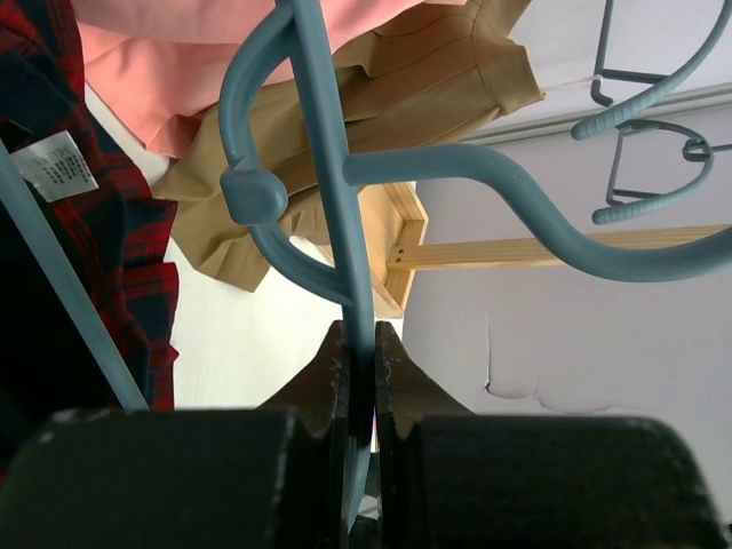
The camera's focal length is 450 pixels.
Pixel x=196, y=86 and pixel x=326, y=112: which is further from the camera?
pixel x=196, y=86
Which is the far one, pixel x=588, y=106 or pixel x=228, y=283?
pixel x=588, y=106
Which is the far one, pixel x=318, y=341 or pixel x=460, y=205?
pixel x=460, y=205
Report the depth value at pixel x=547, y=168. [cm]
94.4
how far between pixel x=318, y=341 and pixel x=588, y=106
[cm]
70.5
